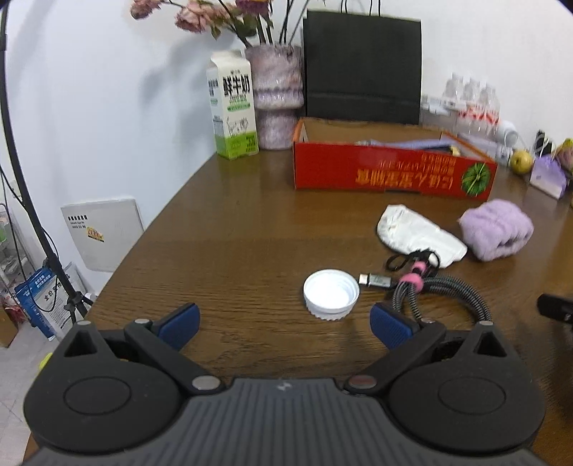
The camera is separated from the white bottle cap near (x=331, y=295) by 18.6 centimeters.
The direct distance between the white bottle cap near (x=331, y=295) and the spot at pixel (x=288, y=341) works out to 4.5 centimeters.
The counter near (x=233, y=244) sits 27.4 centimeters from the camera.
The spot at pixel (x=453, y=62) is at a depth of 49.4 centimeters.
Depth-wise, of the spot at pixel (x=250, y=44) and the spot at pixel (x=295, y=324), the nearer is the spot at pixel (x=295, y=324).
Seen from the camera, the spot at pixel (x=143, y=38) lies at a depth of 50.0 centimeters.
